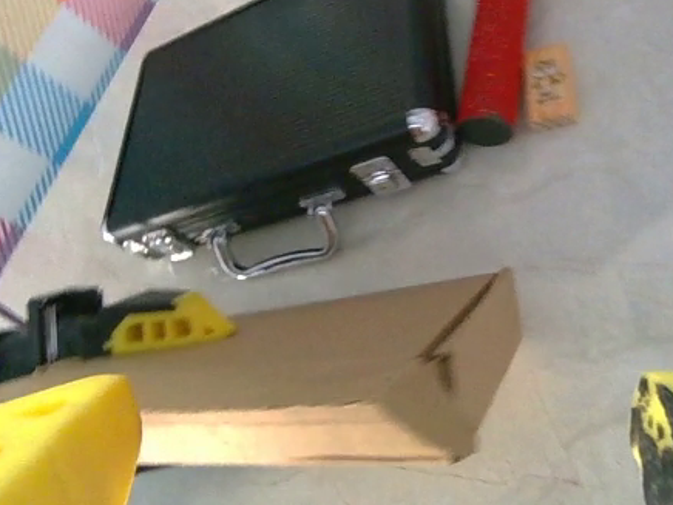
Is the metal handle sitting left or right of the small tan tag in the photo?
left
Seen in the photo, is the small tan tag positioned left or right of the box seen at (320, 368)?
right
Within the camera frame, is the box seen at (320, 368) situated up or down from the small tan tag?
down
versus the box seen at (320, 368), is the small tan tag farther or closer in camera depth?
farther
